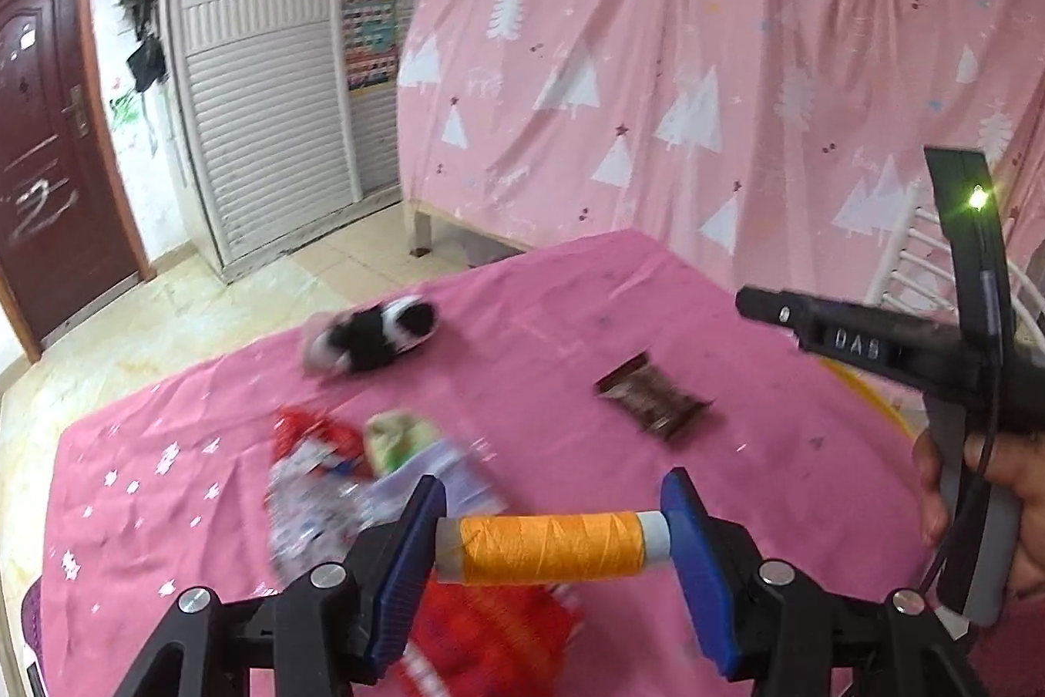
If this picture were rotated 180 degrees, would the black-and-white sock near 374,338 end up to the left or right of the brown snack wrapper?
right
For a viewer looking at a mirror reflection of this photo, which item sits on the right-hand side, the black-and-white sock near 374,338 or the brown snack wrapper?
the black-and-white sock
